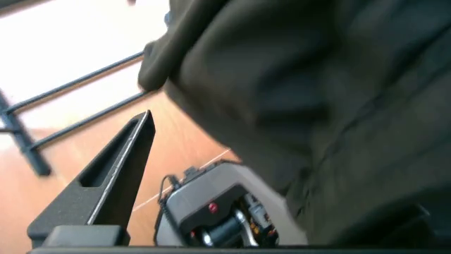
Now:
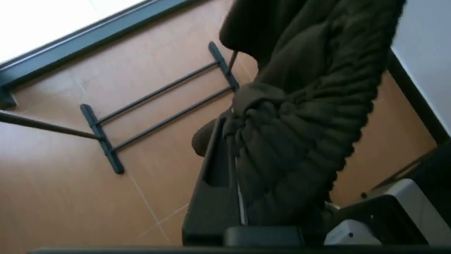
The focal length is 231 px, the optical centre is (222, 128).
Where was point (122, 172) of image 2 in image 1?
[48, 173]
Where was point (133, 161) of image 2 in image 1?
[64, 158]
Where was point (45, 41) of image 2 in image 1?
out of view
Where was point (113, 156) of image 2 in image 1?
[35, 153]
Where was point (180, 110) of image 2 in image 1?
[125, 96]
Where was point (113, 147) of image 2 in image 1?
[35, 142]
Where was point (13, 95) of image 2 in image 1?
out of view
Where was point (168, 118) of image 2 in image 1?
[110, 105]
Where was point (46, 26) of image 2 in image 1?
out of view
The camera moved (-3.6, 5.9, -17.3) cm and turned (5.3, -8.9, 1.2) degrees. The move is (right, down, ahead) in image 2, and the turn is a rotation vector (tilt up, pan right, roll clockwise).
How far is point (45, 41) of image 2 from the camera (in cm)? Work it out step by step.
In image 1: out of view, so can't triangulate
Depth ≈ 117.6 cm
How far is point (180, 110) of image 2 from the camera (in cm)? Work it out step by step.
In image 1: (125, 96)
Lens distortion: small
Corrected for the turn = (125, 96) rotated by (-5.3, 8.9, -1.2) degrees = (165, 120)
Parallax in x = 165 − 180 = -15 px
Pixels from centre = 165 − 222 = -57 px
Depth = (focal length × move right − pixels from centre × move ahead) ÷ parallax = (231 × (-3.6) − (-57) × (-17.3)) ÷ (-15) = (-831.6 − 986.1) ÷ (-15) = -1817.7 ÷ (-15) = 121.2 cm
